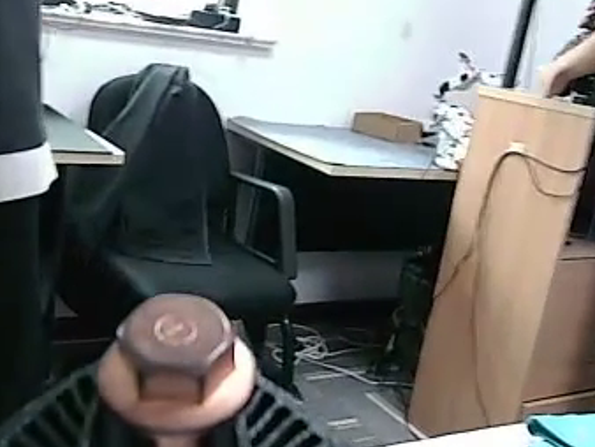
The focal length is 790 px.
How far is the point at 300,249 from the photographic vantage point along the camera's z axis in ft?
7.450

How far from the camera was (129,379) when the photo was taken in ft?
0.377

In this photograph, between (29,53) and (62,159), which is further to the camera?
(62,159)

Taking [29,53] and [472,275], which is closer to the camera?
[29,53]

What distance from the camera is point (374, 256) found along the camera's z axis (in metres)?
2.489

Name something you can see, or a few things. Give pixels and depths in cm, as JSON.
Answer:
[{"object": "copper-coloured bolt", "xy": [176, 354], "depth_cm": 11.2}]

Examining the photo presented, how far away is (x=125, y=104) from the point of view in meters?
1.847

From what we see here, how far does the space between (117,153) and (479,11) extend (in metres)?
1.357

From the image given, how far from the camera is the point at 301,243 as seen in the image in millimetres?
2265

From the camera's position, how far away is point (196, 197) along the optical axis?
1.914 m

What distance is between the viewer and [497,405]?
6.105ft

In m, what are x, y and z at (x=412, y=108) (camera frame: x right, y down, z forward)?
(0.343, -0.346, 2.450)

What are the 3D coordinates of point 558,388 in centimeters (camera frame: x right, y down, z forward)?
(59.0, 37.5, 188.1)

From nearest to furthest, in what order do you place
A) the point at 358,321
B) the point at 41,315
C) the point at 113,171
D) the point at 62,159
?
1. the point at 41,315
2. the point at 62,159
3. the point at 113,171
4. the point at 358,321

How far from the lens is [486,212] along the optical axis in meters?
1.881

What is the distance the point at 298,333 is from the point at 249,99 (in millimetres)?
725

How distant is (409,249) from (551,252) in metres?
0.757

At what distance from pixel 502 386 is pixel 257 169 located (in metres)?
0.814
